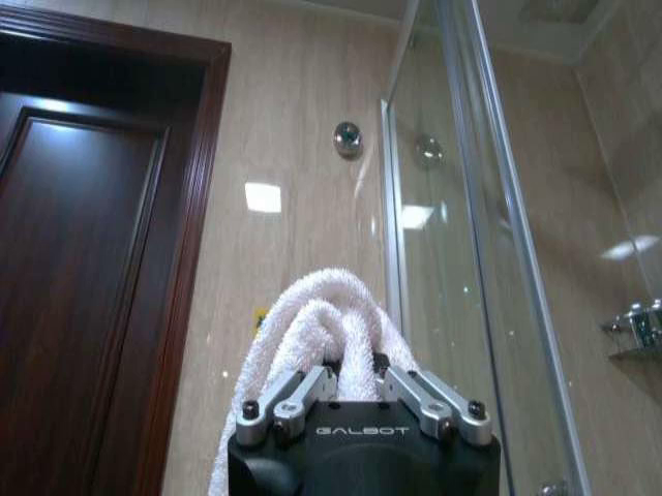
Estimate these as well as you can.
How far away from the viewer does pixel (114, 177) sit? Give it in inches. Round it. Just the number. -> 42
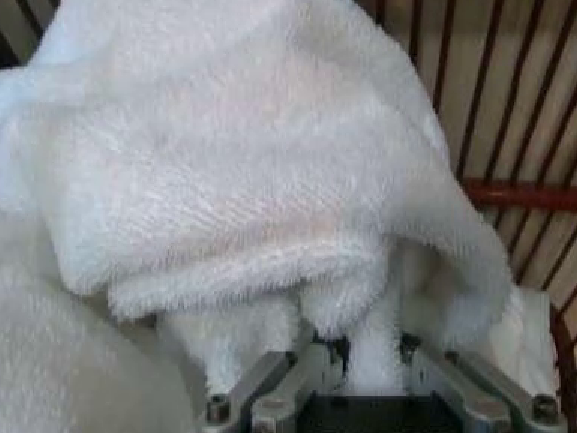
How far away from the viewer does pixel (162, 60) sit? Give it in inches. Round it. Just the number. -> 7
